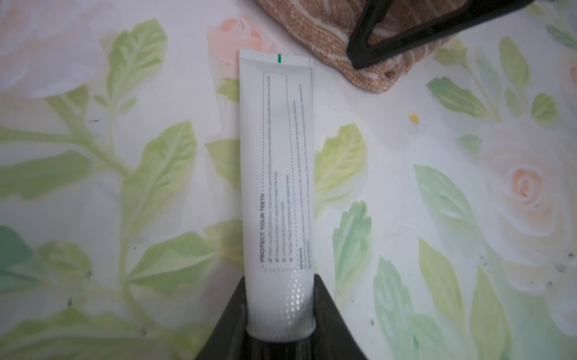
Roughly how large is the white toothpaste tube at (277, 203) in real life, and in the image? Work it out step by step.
Physical span ≈ 13.8 cm
Edge pixels: (275, 54), (279, 342)
Apparent span = √((279 − 275)² + (342 − 54)²) = 288 px
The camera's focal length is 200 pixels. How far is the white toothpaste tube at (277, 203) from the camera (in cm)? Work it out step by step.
Distance from the camera = focal length × physical span ÷ apparent span = 200 × 13.8 ÷ 288 = 9.6 cm
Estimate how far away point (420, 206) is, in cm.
12.5
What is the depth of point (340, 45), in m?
0.132
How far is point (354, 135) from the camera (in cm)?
12.8
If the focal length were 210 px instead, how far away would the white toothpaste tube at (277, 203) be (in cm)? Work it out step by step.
Distance from the camera = focal length × physical span ÷ apparent span = 210 × 13.8 ÷ 288 = 10.1 cm
